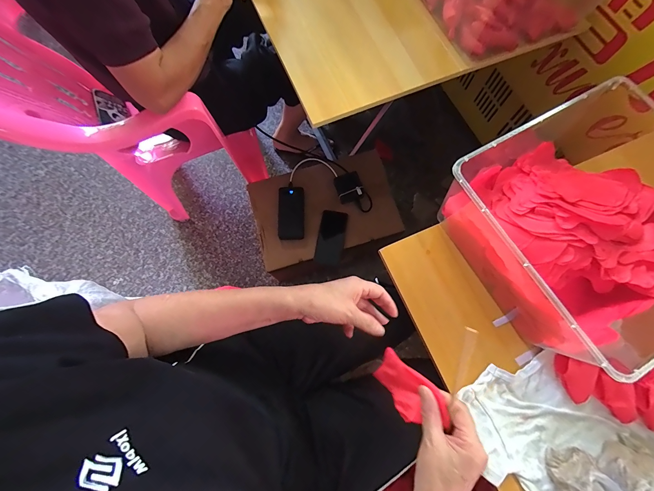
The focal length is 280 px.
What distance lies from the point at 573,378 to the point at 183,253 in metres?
1.06

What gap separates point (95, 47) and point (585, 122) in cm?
106.8

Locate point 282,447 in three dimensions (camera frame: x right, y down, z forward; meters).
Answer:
(-0.060, 0.269, 0.377)

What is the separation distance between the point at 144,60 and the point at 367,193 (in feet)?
1.90

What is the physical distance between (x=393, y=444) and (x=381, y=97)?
596 millimetres

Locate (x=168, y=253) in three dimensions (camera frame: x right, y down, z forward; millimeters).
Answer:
(-561, 28, 1002)

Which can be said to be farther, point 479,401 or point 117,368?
point 479,401

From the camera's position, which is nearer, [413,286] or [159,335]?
[159,335]

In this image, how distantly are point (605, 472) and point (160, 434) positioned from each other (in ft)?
1.78

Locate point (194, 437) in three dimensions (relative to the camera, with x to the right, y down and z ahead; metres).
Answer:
(-0.110, 0.160, 0.236)

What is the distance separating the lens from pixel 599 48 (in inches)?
23.29

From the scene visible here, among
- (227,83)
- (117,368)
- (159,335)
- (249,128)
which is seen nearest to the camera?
(117,368)

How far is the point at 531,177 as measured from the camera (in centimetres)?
46.5

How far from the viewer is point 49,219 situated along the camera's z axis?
1049 mm

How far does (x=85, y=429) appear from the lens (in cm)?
18.3

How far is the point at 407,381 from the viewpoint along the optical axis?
14.32 inches

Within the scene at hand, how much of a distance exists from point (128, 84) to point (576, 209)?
75.2cm

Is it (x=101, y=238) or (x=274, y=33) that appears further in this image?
(x=101, y=238)

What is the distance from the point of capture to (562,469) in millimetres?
385

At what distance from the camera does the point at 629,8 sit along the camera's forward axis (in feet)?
1.72

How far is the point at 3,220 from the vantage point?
1.05 meters

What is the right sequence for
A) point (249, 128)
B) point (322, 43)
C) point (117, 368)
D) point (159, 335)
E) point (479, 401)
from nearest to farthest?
point (117, 368) → point (159, 335) → point (479, 401) → point (322, 43) → point (249, 128)

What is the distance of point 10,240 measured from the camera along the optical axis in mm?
1013
